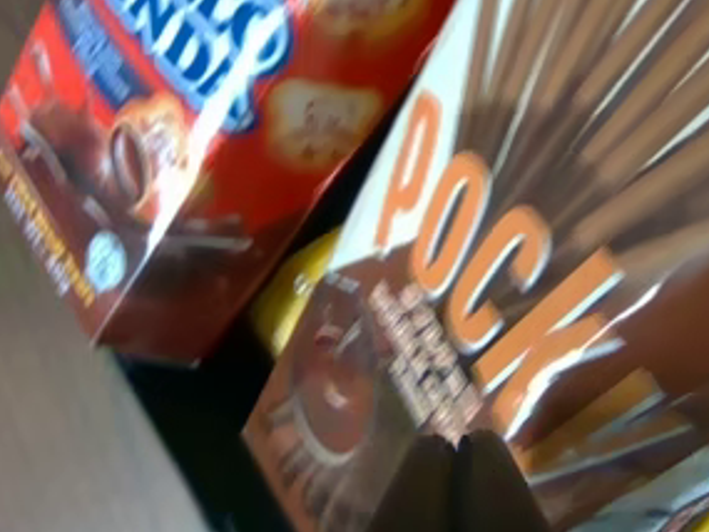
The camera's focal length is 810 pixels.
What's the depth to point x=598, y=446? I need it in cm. Around 10.9 centimetres.
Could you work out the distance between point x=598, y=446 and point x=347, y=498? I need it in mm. Around 53 millimetres.
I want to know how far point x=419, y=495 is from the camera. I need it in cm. Around 8.0 centimetres.
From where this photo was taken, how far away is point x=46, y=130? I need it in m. Around 0.179 metres.
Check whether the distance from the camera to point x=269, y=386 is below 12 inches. Yes.
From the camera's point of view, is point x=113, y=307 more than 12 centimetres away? Yes.
